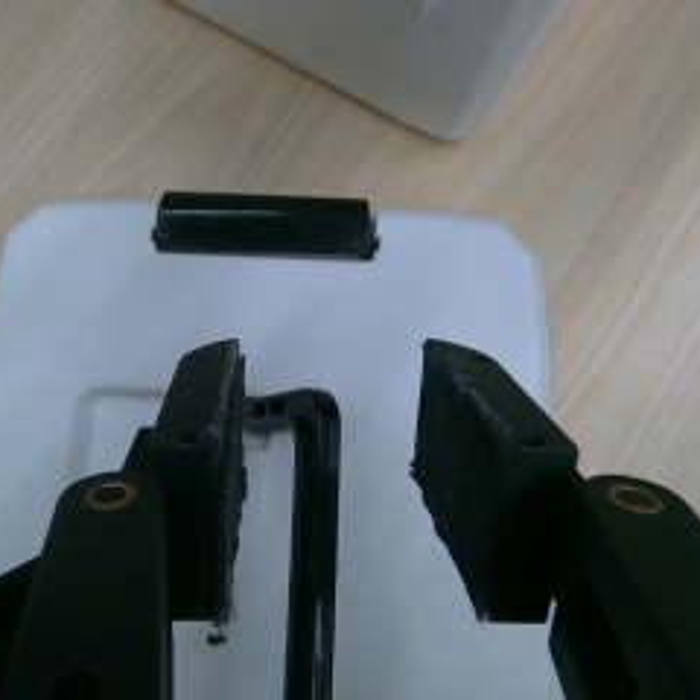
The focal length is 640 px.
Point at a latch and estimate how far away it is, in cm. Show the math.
Position in the image: (266, 226)
Opposite edges: (156, 221), (374, 229)
Span in the image = √((374 − 156)² + (229 − 221)²) = 218 px
Physical span ≈ 6.9 cm
Depth = focal length × physical span / span in the image = 640 × 6.9 / 218 = 20.3 cm
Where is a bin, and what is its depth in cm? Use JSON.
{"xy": [415, 56], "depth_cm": 19.4}
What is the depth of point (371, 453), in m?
0.188
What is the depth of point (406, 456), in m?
0.188
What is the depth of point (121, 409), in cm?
19.4
